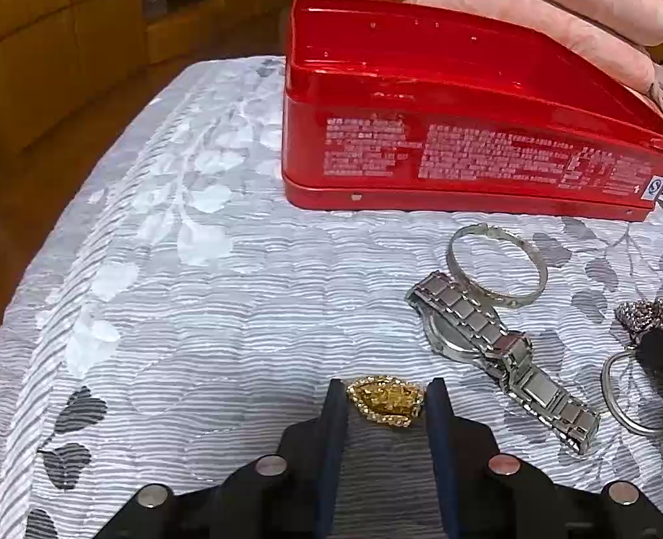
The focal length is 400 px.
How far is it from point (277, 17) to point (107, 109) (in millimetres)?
1498

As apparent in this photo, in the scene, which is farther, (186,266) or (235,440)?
(186,266)

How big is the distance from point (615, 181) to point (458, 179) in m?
0.103

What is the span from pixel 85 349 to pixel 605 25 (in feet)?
3.495

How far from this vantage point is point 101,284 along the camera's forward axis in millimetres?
150

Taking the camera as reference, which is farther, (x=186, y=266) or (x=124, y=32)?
(x=124, y=32)

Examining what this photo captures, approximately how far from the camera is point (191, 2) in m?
1.695

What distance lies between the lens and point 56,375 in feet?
0.392

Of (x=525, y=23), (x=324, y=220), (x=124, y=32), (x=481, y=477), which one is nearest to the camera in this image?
(x=481, y=477)

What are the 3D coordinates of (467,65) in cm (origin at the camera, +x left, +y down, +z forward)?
(-12.8, -20.6, 34.3)

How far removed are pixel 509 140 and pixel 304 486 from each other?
164 millimetres

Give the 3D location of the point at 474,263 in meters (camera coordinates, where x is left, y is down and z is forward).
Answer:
(-0.064, -0.003, 0.170)

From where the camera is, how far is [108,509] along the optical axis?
0.301 ft

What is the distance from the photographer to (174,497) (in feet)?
0.224

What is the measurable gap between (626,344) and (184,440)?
7.34 inches

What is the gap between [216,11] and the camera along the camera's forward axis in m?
1.708

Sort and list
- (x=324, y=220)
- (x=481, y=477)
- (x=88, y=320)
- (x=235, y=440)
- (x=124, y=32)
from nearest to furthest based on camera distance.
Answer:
(x=481, y=477)
(x=235, y=440)
(x=88, y=320)
(x=324, y=220)
(x=124, y=32)

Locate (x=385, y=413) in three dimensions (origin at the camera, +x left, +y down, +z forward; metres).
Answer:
(-0.016, 0.046, 0.120)

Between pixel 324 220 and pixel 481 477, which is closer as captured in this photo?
pixel 481 477

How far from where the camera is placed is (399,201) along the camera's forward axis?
0.188 meters

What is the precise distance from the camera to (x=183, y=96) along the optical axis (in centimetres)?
27.4

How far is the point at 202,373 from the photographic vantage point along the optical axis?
0.420ft

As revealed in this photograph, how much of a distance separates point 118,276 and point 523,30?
39.9cm
